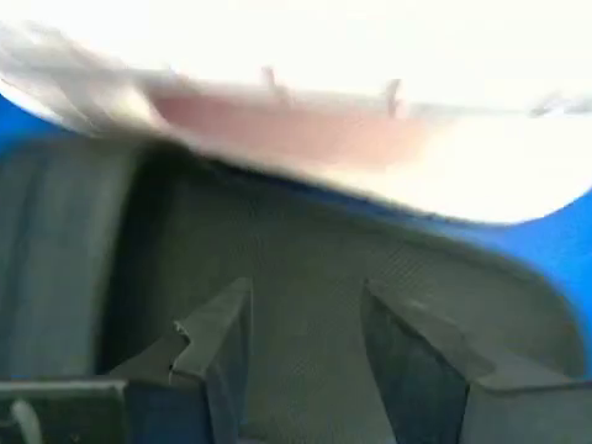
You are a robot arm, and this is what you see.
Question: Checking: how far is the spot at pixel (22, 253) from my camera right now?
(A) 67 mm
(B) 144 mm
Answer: (B)

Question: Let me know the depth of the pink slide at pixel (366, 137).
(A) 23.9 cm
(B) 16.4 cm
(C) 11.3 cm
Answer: (B)

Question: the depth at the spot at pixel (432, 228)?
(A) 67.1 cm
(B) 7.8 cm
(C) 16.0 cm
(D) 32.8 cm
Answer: (C)

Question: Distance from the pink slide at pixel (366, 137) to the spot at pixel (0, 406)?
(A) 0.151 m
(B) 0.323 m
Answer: (A)

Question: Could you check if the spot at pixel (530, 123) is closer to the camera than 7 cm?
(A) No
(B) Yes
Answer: (A)

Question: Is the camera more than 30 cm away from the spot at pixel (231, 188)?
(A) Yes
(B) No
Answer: (B)

